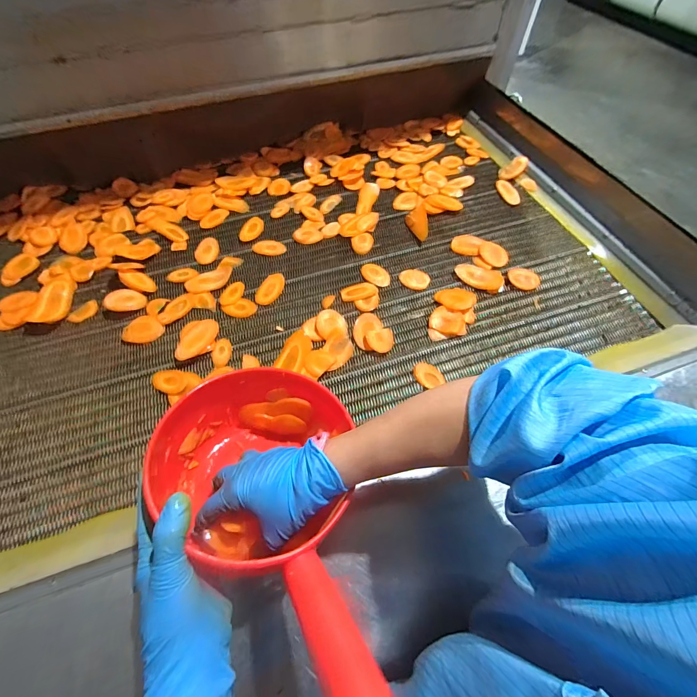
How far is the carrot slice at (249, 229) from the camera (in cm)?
69.4
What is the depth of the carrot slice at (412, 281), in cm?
61.7
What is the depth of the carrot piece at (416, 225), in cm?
68.2
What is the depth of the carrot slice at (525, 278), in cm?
61.2
